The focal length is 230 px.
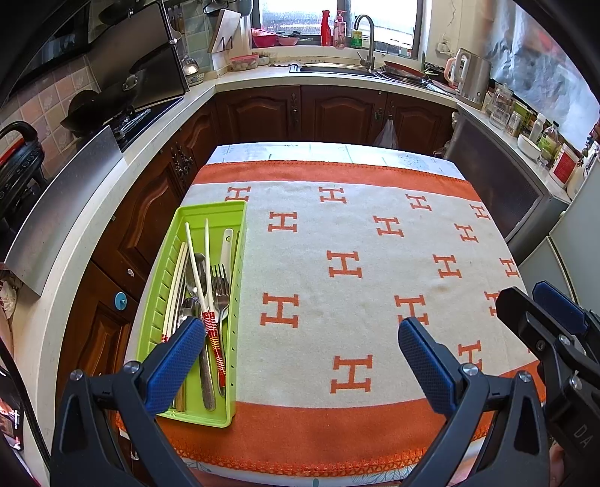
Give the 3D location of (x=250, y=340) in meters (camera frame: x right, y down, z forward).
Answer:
(-0.058, 0.104, 0.258)

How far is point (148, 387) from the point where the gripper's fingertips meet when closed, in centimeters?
9.0

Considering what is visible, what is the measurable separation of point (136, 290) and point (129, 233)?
0.124 m

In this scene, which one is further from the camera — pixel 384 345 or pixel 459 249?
pixel 459 249

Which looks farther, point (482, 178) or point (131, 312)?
point (482, 178)

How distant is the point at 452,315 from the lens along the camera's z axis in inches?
10.54

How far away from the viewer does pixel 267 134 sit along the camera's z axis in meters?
0.920

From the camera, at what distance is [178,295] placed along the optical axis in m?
0.279

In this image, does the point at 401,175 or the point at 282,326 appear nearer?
the point at 282,326

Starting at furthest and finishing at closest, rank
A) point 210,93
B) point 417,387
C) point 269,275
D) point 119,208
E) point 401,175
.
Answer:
point 210,93
point 401,175
point 119,208
point 269,275
point 417,387

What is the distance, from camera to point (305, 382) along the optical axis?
229mm

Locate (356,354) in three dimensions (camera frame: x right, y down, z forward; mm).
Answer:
(68, 118, 247)

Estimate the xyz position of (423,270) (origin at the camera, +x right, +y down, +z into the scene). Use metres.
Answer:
(0.188, 0.025, 0.313)

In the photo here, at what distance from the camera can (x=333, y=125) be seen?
88.6cm

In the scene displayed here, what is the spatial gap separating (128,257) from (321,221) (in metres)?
0.399

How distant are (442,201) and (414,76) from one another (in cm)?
89.7

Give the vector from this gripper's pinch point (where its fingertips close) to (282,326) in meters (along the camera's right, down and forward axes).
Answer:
(-0.019, 0.054, 0.139)

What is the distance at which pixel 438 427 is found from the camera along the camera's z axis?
18.0 centimetres

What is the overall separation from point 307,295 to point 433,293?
0.183m

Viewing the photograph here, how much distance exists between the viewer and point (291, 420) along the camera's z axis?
7.98 inches

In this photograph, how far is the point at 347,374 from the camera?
9.19 inches

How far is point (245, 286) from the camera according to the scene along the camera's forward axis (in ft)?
0.989

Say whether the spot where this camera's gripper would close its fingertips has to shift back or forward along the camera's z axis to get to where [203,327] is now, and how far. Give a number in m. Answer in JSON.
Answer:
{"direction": "back", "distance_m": 0.020}

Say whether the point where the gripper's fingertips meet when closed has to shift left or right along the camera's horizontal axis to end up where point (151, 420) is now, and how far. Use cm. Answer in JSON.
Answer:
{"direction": "left", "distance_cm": 4.2}

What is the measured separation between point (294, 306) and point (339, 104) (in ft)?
2.896

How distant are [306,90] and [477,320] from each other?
0.935 m

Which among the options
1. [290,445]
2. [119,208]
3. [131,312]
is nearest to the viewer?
[290,445]
